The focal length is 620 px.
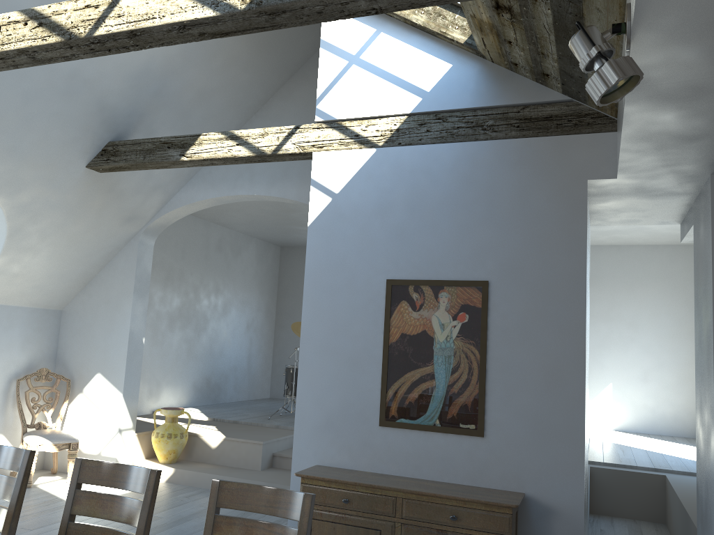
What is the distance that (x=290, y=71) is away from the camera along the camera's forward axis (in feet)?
21.3

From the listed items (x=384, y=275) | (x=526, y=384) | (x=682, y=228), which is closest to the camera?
(x=526, y=384)

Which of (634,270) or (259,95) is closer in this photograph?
(259,95)

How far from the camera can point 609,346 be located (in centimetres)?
983

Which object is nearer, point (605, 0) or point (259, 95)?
point (605, 0)

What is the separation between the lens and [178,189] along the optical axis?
6.86 meters

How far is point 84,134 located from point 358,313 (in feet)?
9.80

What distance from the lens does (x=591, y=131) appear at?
4.15 meters

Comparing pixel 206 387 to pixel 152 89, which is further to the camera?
pixel 206 387

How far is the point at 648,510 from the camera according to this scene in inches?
246

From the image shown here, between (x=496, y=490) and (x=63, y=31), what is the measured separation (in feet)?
12.2

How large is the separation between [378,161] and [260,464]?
3.91 metres

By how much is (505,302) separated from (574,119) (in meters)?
1.33

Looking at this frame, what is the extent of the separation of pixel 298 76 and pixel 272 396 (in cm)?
702

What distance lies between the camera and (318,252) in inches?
187

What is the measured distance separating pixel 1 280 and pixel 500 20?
5373mm

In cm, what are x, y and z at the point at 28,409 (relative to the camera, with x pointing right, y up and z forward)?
(-364, -157, 684)

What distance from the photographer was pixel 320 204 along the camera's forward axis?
15.7 feet

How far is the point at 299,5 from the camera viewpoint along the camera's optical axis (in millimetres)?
2782

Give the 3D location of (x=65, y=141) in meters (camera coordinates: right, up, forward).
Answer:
(-2.53, 1.10, 5.38)

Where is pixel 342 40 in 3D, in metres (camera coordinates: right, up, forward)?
(-0.11, 1.81, 4.93)

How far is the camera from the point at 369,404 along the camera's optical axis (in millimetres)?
4431

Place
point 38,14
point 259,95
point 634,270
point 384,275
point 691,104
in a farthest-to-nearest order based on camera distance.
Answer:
point 634,270 → point 259,95 → point 384,275 → point 38,14 → point 691,104
